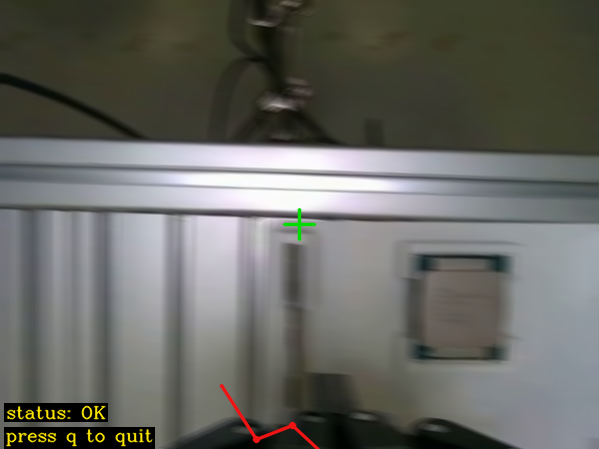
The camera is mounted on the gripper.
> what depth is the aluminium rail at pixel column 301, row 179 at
8 inches
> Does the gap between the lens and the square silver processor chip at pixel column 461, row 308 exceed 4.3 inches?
Yes
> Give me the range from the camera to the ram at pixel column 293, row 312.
7 inches
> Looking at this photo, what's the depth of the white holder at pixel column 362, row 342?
8 inches
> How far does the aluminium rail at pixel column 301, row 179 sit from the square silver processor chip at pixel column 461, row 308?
4 inches
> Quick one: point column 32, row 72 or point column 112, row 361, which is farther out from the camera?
Point column 32, row 72
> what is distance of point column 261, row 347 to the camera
8 inches
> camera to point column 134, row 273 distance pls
8 inches
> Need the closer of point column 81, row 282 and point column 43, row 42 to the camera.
Point column 81, row 282
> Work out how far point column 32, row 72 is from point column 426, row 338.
49 inches
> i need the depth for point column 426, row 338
8 inches
